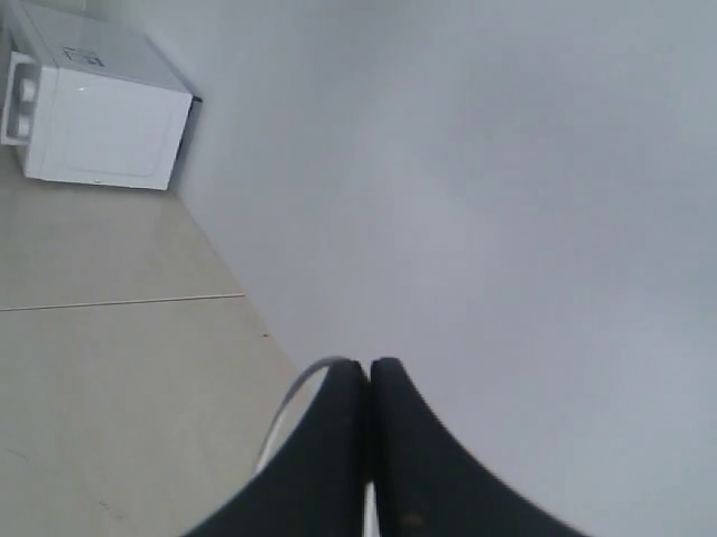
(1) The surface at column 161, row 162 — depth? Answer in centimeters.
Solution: 126.7cm
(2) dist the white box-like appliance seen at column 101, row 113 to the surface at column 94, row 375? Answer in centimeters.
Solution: 57.8cm
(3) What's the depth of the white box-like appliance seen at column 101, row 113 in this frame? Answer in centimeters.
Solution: 113.1cm
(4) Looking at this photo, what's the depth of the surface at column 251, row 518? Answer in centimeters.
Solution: 6.5cm
